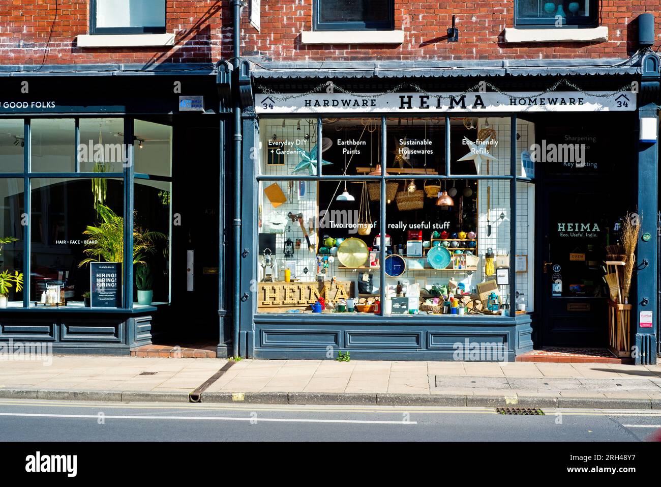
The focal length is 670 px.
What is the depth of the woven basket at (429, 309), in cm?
1123.4
